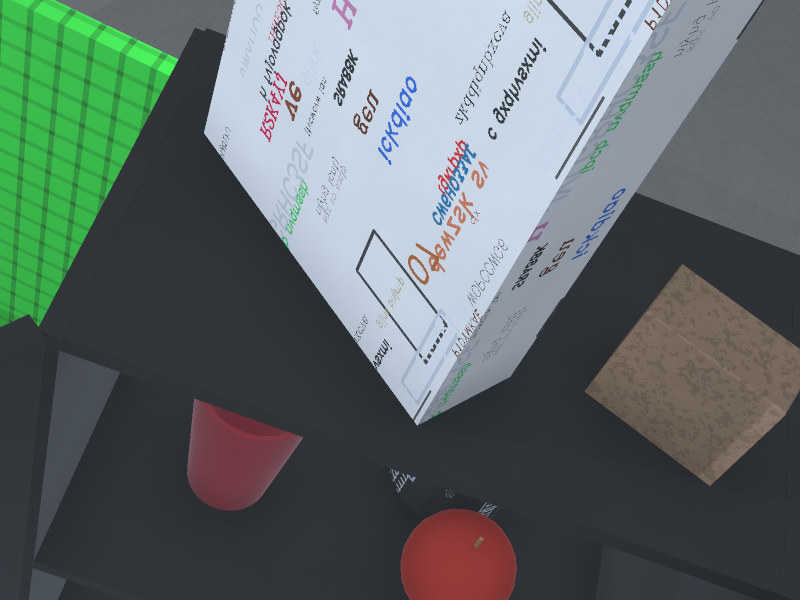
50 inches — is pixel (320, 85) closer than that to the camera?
yes
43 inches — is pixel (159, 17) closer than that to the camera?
no
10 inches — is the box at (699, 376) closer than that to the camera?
no
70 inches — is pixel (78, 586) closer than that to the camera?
yes
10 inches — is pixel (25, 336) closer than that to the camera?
no
